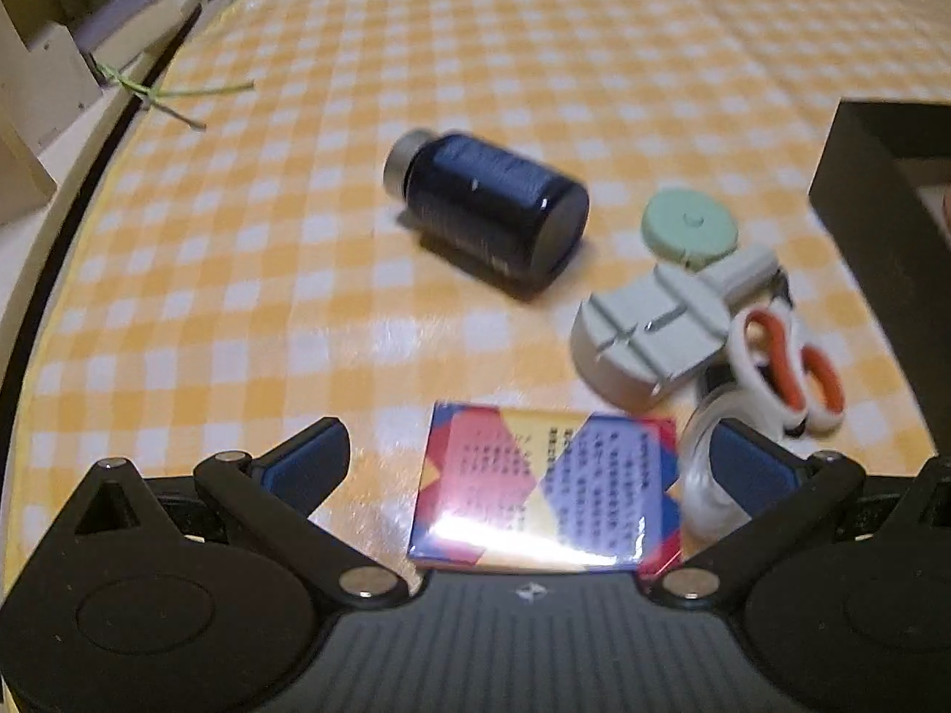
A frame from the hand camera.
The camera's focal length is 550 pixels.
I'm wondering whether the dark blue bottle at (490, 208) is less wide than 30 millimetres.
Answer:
No.
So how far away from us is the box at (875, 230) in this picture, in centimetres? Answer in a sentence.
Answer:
The box at (875, 230) is at a depth of 22.9 centimetres.
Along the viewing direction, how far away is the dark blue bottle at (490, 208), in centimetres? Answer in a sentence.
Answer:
The distance from the camera to the dark blue bottle at (490, 208) is 22.6 centimetres.
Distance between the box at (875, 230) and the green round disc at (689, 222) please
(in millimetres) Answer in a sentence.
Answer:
In the real scene, the box at (875, 230) and the green round disc at (689, 222) are separated by 97 millimetres, point to point.
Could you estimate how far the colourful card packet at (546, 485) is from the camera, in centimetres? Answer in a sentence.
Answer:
Seen from the camera, the colourful card packet at (546, 485) lies at a depth of 17.5 centimetres.
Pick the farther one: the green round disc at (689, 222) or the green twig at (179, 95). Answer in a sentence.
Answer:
In this photo, of the green round disc at (689, 222) and the green twig at (179, 95), the more distant one is the green twig.
